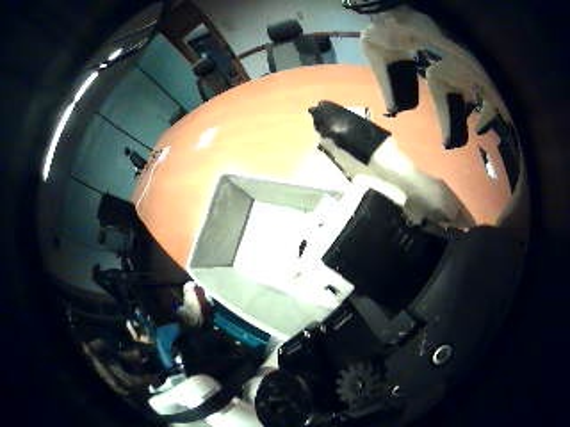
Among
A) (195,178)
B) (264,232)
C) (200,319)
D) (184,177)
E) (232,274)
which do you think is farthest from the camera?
(200,319)

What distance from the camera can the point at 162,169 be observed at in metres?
0.88

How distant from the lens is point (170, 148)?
999mm

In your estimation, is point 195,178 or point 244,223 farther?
point 195,178

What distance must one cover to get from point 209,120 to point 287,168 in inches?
35.26

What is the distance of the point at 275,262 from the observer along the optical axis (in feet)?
1.12

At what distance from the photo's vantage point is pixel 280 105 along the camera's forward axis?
1.827ft

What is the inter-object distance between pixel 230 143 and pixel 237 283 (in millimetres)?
606

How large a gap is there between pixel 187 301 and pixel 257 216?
1208mm

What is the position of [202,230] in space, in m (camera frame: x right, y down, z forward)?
(-0.173, 0.043, 0.257)

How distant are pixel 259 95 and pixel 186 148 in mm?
642

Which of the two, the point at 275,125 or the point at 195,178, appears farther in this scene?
the point at 195,178

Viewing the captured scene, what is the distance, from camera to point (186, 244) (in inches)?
19.37

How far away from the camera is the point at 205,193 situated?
534 millimetres

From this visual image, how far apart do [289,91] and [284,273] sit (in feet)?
2.84

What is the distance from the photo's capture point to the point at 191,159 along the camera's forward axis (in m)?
0.69

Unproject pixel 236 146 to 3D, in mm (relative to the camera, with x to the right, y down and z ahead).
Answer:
(-217, -292, 558)

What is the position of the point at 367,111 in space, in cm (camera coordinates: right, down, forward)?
(33.1, -38.9, 38.7)

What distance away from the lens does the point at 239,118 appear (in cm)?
64.5

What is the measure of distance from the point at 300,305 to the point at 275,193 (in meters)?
0.26

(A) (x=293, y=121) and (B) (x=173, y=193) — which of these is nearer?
(A) (x=293, y=121)

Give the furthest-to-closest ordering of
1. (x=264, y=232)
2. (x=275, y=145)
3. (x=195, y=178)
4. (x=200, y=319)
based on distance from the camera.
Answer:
(x=200, y=319)
(x=195, y=178)
(x=275, y=145)
(x=264, y=232)

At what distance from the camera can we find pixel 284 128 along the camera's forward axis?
0.49 meters
